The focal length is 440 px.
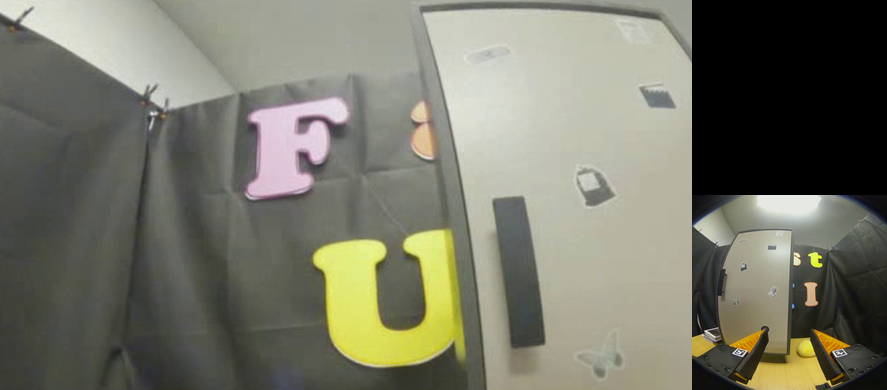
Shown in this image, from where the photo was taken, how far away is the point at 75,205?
0.963 meters

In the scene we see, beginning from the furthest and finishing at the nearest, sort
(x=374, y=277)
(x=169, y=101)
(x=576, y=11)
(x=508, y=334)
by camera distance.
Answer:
(x=169, y=101) > (x=374, y=277) > (x=576, y=11) > (x=508, y=334)

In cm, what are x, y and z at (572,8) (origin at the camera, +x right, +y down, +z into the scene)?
(31.1, -33.3, 51.2)

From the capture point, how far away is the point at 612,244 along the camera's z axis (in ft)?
1.154

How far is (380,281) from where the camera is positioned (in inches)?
39.01

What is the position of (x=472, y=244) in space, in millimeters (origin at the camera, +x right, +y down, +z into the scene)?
(122, 52, 397)

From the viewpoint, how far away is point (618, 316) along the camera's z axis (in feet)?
1.053

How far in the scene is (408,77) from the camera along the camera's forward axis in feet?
4.387

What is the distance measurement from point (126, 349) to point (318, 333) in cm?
53.2

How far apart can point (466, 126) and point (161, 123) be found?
46.55 inches

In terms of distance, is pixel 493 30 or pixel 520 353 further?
pixel 493 30

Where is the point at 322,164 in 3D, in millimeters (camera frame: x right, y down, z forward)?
(-65, -98, 1202)

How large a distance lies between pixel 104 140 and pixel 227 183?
416 millimetres

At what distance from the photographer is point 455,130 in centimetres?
46.5

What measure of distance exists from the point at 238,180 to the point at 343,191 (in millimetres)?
306

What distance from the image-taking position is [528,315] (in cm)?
31.8

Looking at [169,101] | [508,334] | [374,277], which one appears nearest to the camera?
[508,334]

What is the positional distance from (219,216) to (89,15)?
1404 millimetres

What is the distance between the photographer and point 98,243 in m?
0.998

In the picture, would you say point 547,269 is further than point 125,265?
No

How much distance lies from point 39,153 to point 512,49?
3.424 feet

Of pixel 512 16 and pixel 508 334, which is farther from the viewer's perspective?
pixel 512 16

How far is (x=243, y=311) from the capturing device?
1012 mm
